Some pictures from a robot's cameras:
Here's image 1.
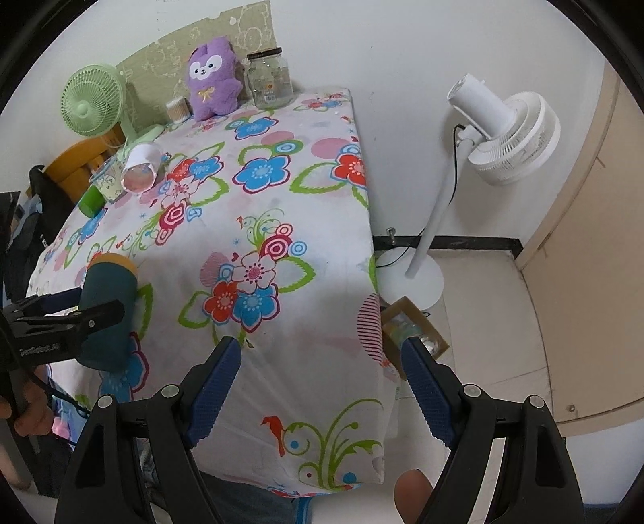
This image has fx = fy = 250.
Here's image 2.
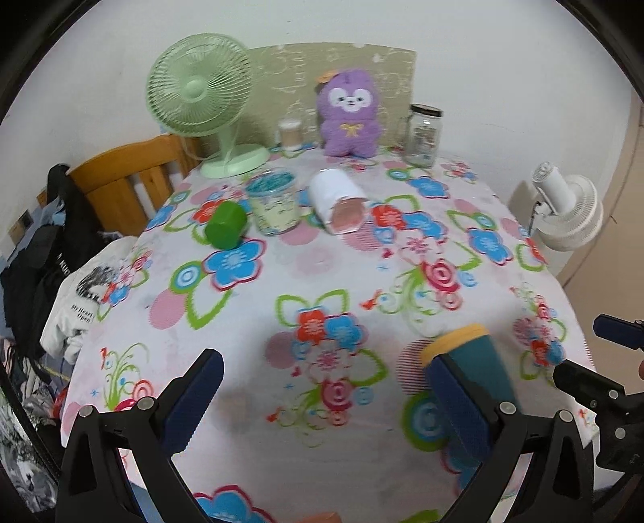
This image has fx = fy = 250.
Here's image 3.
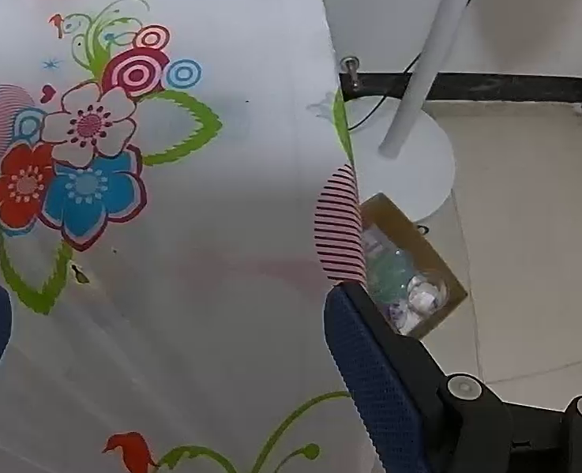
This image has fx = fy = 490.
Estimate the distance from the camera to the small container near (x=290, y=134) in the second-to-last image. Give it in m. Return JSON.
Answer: {"result_m": 0.527}
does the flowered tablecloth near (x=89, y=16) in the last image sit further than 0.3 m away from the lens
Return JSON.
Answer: {"result": false}
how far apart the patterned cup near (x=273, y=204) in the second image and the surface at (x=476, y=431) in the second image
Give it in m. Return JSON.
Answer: {"result_m": 0.298}
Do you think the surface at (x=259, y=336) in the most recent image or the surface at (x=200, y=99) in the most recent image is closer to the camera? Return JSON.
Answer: {"result": "surface at (x=259, y=336) in the most recent image"}
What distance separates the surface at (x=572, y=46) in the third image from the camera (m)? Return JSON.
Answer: {"result_m": 0.946}
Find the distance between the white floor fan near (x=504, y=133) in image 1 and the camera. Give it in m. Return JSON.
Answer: {"result_m": 0.372}
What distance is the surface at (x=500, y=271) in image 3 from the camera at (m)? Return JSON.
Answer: {"result_m": 0.941}
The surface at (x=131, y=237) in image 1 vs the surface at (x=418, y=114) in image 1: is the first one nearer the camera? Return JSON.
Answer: {"result": true}
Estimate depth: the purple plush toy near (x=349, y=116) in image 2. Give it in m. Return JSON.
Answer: {"result_m": 0.450}
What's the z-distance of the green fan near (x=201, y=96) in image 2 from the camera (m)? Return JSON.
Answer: {"result_m": 0.302}
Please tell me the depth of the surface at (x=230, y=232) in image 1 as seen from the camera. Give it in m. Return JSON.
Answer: {"result_m": 0.248}
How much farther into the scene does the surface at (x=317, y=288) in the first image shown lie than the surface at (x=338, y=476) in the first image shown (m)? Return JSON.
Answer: {"result_m": 0.078}
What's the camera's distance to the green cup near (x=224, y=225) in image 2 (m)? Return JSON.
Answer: {"result_m": 0.288}
